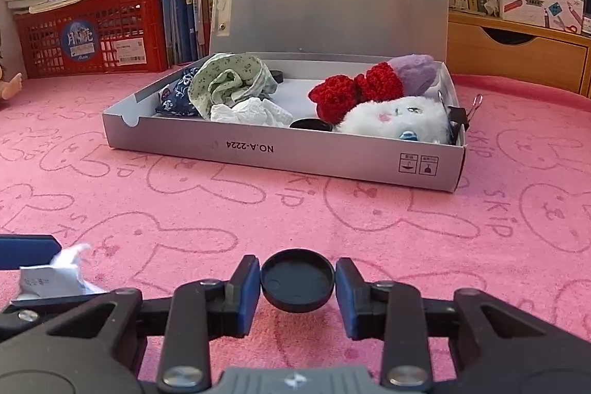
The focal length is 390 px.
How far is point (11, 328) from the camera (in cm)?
8.9
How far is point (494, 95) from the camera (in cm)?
42.5
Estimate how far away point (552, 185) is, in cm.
25.4
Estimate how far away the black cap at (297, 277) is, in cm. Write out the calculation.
Physical size ≈ 2.7 cm
Edge pixels: (297, 249), (297, 313)
Size in pixels = 313 - 249 = 64 px
Depth = focal length * physical size / size in pixels = 390 * 2.7 / 64 = 16.5 cm
